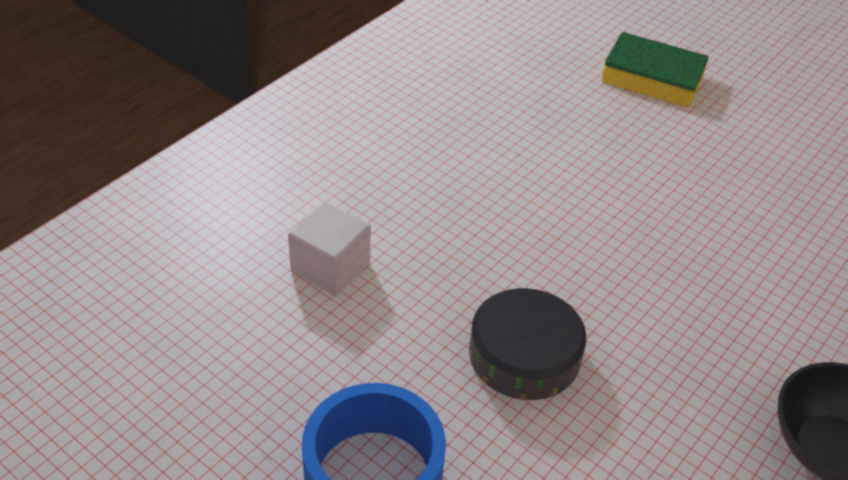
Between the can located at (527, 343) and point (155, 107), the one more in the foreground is the can located at (527, 343).
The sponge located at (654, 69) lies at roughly 97.1 centimeters from the camera.
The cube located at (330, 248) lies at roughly 75.6 centimeters from the camera.
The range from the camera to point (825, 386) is 71.9 centimeters.
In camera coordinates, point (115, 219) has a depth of 83.2 centimeters.
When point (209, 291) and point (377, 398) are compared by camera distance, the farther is point (209, 291).
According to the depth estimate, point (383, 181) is 88.0 centimeters from the camera.
